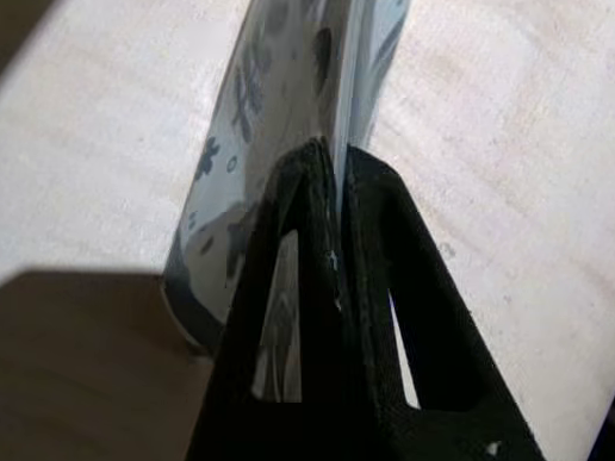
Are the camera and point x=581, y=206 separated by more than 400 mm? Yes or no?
No.
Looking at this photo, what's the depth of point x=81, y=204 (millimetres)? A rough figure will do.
Somewhere near 199 mm.
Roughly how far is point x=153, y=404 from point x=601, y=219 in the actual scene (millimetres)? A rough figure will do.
Somewhere around 142 mm.
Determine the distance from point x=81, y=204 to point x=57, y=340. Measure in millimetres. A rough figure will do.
My estimate is 35 mm.
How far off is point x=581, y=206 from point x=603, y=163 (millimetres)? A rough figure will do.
approx 16 mm
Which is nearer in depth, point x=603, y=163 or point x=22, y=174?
Point x=22, y=174 is closer to the camera.
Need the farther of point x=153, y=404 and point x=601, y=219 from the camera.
I'd go with point x=601, y=219.
